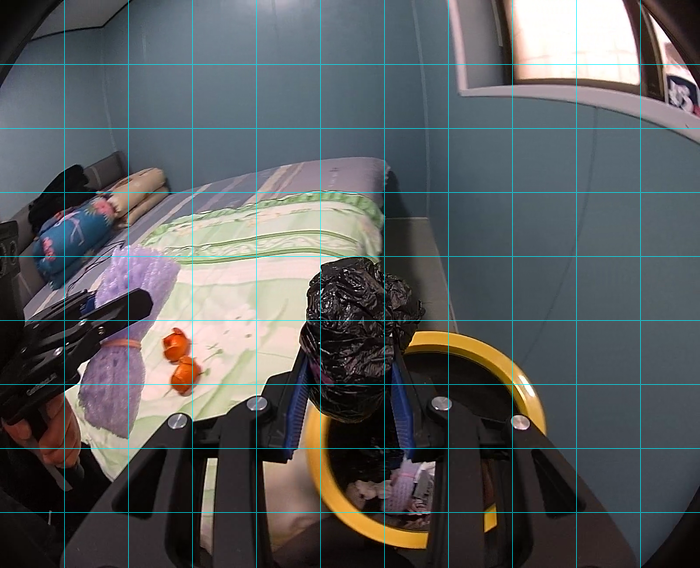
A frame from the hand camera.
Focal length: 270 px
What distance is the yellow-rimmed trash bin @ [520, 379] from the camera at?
Around 26.6 cm.
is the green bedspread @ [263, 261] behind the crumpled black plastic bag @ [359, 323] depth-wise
yep
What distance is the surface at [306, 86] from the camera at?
Depth: 133.9 cm.
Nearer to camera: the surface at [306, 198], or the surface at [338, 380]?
The surface at [338, 380] is closer to the camera.
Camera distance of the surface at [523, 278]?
It's 44.8 cm away.
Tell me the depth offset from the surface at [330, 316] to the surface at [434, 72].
My estimate is 86.3 cm.
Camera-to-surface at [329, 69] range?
125.6 cm from the camera.
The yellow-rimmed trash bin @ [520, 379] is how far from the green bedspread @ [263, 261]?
My estimate is 55.1 cm.
